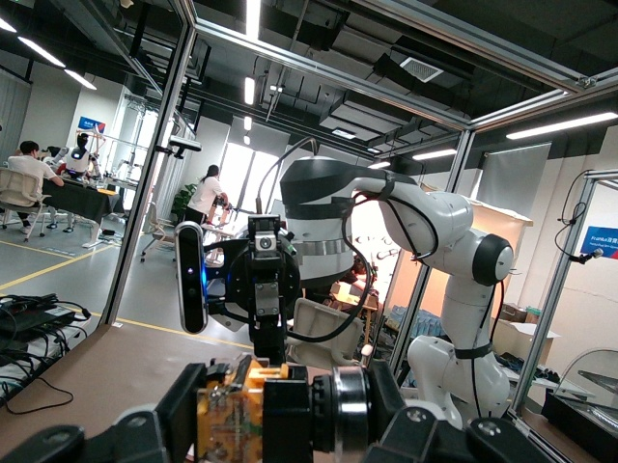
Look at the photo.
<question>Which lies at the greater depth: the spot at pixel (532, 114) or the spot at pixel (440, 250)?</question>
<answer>the spot at pixel (532, 114)</answer>
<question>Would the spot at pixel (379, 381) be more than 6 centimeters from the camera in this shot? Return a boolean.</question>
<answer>true</answer>
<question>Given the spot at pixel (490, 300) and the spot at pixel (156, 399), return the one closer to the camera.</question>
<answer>the spot at pixel (490, 300)</answer>
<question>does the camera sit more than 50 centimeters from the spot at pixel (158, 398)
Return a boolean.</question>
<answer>true</answer>
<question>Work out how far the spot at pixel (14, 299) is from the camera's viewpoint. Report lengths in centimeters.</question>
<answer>118.4 centimeters</answer>
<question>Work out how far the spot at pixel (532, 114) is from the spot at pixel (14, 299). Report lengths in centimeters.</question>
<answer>178.7 centimeters</answer>
